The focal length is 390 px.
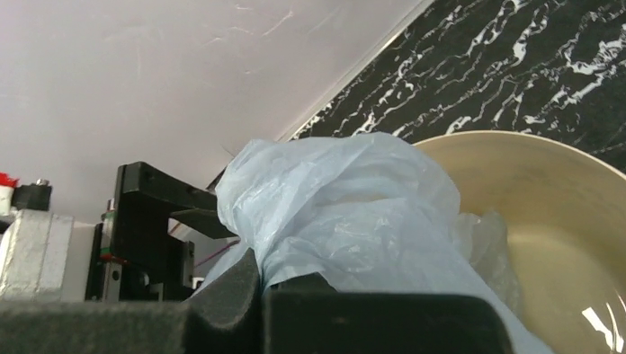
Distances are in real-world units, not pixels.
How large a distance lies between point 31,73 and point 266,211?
1.895 ft

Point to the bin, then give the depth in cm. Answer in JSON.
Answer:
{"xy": [560, 232], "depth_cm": 34.3}

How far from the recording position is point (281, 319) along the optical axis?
3.7 cm

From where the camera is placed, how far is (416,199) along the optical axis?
134 millimetres

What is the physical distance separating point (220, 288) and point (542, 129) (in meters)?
0.50

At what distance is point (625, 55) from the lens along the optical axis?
0.45 m

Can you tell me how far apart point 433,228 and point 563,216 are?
0.825 ft

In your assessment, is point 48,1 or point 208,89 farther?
point 208,89

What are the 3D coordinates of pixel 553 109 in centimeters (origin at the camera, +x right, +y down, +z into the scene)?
(28.6, -8.1, 47.7)

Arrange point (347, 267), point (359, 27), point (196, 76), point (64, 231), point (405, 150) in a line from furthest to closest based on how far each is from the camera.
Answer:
point (359, 27) > point (196, 76) > point (64, 231) > point (405, 150) > point (347, 267)

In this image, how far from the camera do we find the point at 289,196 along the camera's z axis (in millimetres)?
123

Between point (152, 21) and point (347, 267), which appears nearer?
point (347, 267)

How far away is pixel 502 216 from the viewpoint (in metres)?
0.37

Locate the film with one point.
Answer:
(345,197)

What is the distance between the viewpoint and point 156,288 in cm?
24.5

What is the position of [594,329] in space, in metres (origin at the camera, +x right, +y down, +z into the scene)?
(0.233, 0.126, 0.326)

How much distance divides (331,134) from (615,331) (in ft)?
1.53

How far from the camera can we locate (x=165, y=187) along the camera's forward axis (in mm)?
248

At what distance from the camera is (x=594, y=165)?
226 millimetres
